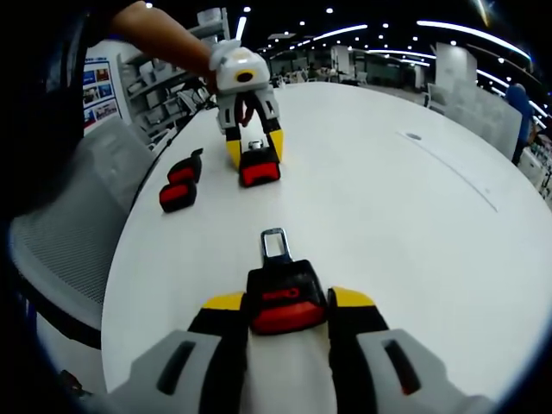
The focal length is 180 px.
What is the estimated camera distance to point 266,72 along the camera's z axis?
7.82 inches

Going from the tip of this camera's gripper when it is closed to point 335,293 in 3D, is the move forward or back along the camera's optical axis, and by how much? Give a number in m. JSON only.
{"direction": "back", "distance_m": 0.030}

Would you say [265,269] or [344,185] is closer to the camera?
[265,269]

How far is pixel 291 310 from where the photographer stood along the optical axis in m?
0.10

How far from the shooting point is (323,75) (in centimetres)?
413.5

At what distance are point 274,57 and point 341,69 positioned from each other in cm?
232.4

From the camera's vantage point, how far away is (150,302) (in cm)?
12.3

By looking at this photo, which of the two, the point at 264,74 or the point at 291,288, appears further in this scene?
the point at 264,74

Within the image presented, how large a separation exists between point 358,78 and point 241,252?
617.8 cm

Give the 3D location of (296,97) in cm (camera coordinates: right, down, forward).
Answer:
(6.7, -53.1, 72.9)

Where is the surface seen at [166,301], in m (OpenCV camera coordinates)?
(-0.103, 0.081, 0.125)

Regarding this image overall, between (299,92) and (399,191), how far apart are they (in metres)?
0.93

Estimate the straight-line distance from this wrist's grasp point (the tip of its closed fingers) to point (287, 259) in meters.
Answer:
0.03

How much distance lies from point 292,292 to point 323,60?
6.71 metres

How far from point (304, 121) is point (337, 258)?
15.13 inches

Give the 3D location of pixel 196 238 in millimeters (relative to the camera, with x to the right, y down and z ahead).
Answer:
(-91, 28, 177)

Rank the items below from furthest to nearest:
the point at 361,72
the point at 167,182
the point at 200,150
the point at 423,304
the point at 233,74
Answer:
the point at 361,72 → the point at 200,150 → the point at 167,182 → the point at 233,74 → the point at 423,304

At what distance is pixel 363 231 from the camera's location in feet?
0.52

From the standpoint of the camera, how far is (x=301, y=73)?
13.851 ft

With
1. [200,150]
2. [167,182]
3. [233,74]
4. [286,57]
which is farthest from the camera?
[286,57]

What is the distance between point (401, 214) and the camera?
16.6 centimetres

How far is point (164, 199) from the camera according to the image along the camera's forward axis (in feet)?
0.66

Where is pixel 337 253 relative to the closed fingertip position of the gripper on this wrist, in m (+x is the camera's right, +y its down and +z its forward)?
(0.043, -0.027, 0.021)

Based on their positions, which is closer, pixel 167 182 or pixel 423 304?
pixel 423 304

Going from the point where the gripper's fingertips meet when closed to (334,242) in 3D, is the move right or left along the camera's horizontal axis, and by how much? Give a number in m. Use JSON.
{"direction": "right", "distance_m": 0.042}

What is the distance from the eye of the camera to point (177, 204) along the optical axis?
0.21m

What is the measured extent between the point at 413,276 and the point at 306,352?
0.10 m
